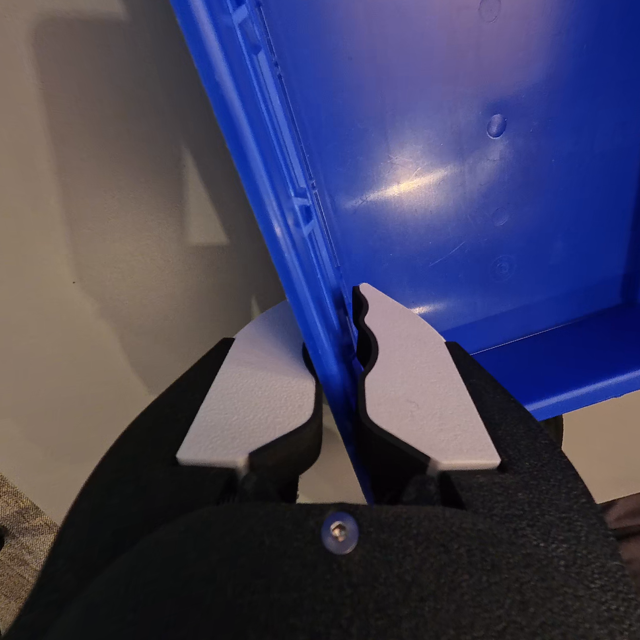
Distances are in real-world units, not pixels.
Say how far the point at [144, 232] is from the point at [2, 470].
18.8 cm
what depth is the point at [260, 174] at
6.7 cm
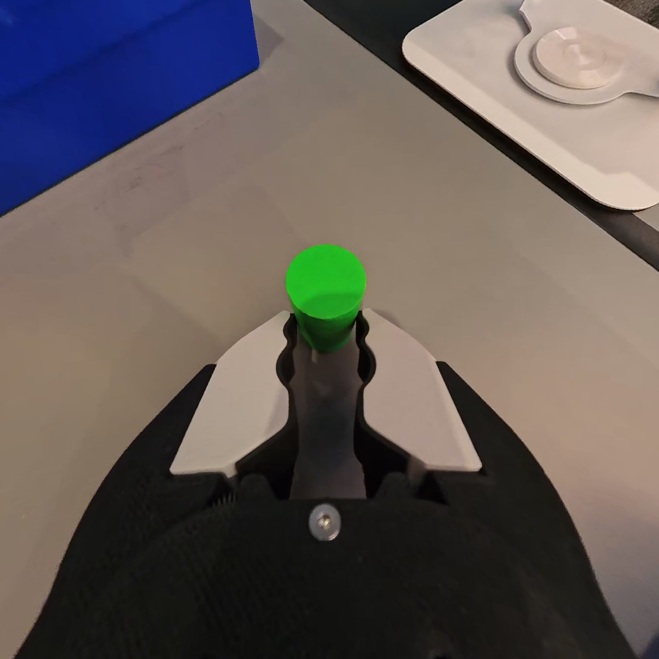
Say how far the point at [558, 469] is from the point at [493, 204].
15.9 cm
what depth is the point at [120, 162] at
20.9 cm
